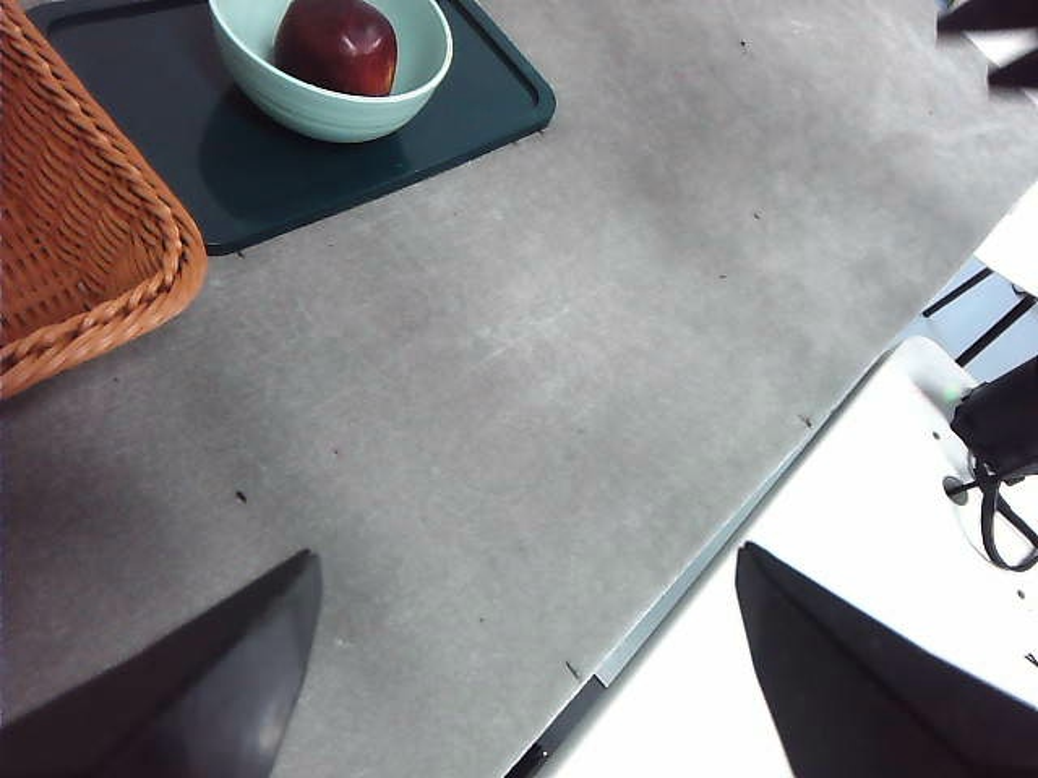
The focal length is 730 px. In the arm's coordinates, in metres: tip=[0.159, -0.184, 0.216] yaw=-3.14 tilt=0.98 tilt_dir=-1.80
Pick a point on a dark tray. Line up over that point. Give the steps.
Dark tray: at (244, 162)
Spot straight below the gripper: (362, 740)
Gap right in the picture ≈ -0.096 m
Gap up in the picture ≈ 0.259 m
Picture right, in the arm's axes = (cos(yaw), sin(yaw)) = (cos(-3.14), sin(-3.14)) = (-1.000, -0.002)
Picture up, in the arm's axes = (-sin(yaw), cos(yaw)) = (0.002, -1.000)
Move = gap right × picture right + gap up × picture up = -0.096 × (-1.000, -0.002) + 0.259 × (0.002, -1.000) = (0.097, -0.259) m
Target = tip + move = (0.159, -0.184) + (0.097, -0.259) = (0.256, -0.443) m
Length of the move = √(0.097² + (-0.259)²) = 0.277 m
Already lined up (within 0.02 m)? 0.277 ≥ 0.02, so no
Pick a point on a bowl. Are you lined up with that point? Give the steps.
Bowl: at (334, 102)
Spot straight below the gripper: (362, 740)
Gap right in the picture ≈ -0.057 m
Gap up in the picture ≈ 0.258 m
Picture right, in the arm's axes = (cos(yaw), sin(yaw)) = (cos(-3.14), sin(-3.14)) = (-1.000, -0.002)
Picture up, in the arm's axes = (-sin(yaw), cos(yaw)) = (0.002, -1.000)
Move = gap right × picture right + gap up × picture up = -0.057 × (-1.000, -0.002) + 0.258 × (0.002, -1.000) = (0.058, -0.258) m
Target = tip + move = (0.159, -0.184) + (0.058, -0.258) = (0.217, -0.442) m
Length of the move = √(0.058² + (-0.258)²) = 0.264 m
Lined up (within 0.02 m)? 0.264 ≥ 0.02, so no
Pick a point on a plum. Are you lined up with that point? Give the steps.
Plum: at (338, 44)
Spot straight below the gripper: (362, 740)
Gap right in the picture ≈ -0.061 m
Gap up in the picture ≈ 0.298 m
Picture right, in the arm's axes = (cos(yaw), sin(yaw)) = (cos(-3.14), sin(-3.14)) = (-1.000, -0.002)
Picture up, in the arm's axes = (-sin(yaw), cos(yaw)) = (0.002, -1.000)
Move = gap right × picture right + gap up × picture up = -0.061 × (-1.000, -0.002) + 0.298 × (0.002, -1.000) = (0.062, -0.298) m
Target = tip + move = (0.159, -0.184) + (0.062, -0.298) = (0.221, -0.482) m
Length of the move = √(0.062² + (-0.298)²) = 0.304 m
Lined up (within 0.02 m)? 0.304 ≥ 0.02, so no
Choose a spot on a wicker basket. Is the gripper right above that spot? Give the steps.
Wicker basket: at (72, 243)
Spot straight below the gripper: (362, 740)
Gap right in the picture ≈ -0.147 m
Gap up in the picture ≈ 0.175 m
Picture right, in the arm's axes = (cos(yaw), sin(yaw)) = (cos(-3.14), sin(-3.14)) = (-1.000, -0.002)
Picture up, in the arm's axes = (-sin(yaw), cos(yaw)) = (0.002, -1.000)
Move = gap right × picture right + gap up × picture up = -0.147 × (-1.000, -0.002) + 0.175 × (0.002, -1.000) = (0.147, -0.175) m
Target = tip + move = (0.159, -0.184) + (0.147, -0.175) = (0.306, -0.359) m
Length of the move = √(0.147² + (-0.175)²) = 0.229 m
Lined up (within 0.02 m)? 0.229 ≥ 0.02, so no
